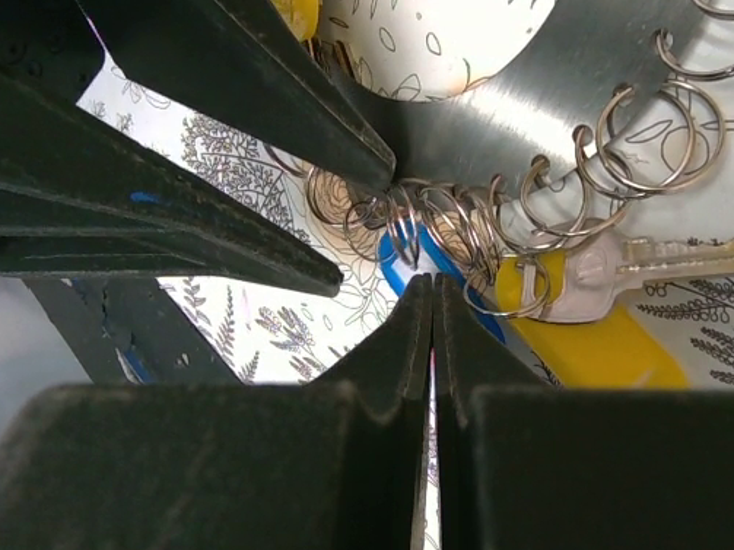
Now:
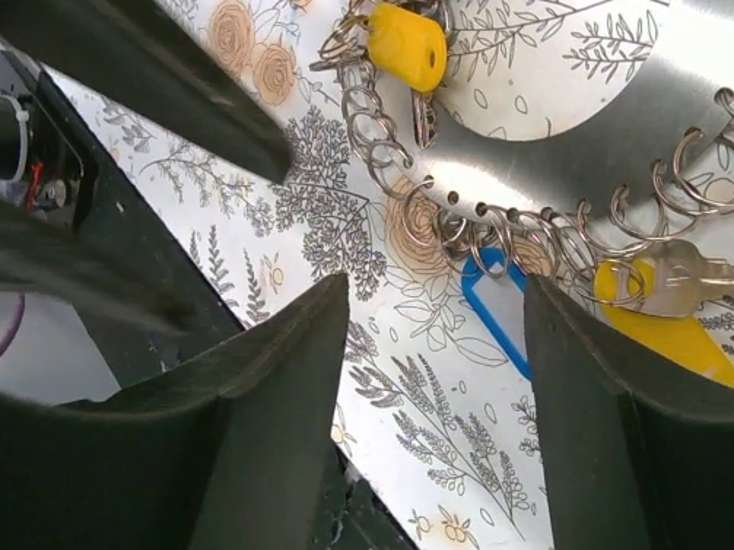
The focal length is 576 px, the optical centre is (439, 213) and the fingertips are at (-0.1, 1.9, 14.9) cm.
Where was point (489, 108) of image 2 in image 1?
[398, 51]
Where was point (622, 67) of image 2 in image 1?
out of view
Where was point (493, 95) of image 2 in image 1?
[401, 34]
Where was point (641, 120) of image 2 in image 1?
[560, 73]
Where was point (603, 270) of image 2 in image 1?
[506, 269]
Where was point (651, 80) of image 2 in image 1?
[571, 18]
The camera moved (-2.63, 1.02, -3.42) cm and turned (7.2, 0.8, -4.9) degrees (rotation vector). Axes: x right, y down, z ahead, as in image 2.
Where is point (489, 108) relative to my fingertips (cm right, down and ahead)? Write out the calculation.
In image 1: (398, 51)
Lens distortion: small
Without the rotation = (398, 51) rotated by (-7.2, -0.8, 4.9) degrees = (402, 123)
Shift in x = 402 - 489 = -87 px
Pixels from centre = 402 - 439 = -37 px
Depth = (focal length * move right - pixels from centre * move ahead) / shift = (576 * (-2.63) - (-37) * (-3.42)) / (-87) = (-1514.88 - 126.54) / (-87) = -1641.42 / (-87) = 18.9 cm
Right of the camera = (x - centre x) * depth / focal length = (489 - 439) * 18.9 / 576 = 1.6 cm
Down from the camera = (y - centre y) * depth / focal length = (108 - 213) * 18.9 / 576 = -3.4 cm
From the fingertips = (right, down, depth) - fingertips = (1.6, -3.4, 18.9) - (-0.1, 1.9, 14.9) = (1.7, -5.3, 4.0) cm
Would the fingertips close on that exact spot? no
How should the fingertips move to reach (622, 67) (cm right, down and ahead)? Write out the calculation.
In image 1: out of view, so can't triangulate
Depth by eye: about 15.9 cm
Right of the camera = (x - centre x) * depth / focal length = (622 - 439) * 15.9 / 576 = 5.1 cm
Down from the camera = (y - centre y) * depth / focal length = (67 - 213) * 15.9 / 576 = -4.0 cm
From the fingertips = (right, down, depth) - fingertips = (5.1, -4.0, 15.9) - (-0.1, 1.9, 14.9) = (5.2, -5.9, 1.0) cm
Would the fingertips close on that exact spot? no
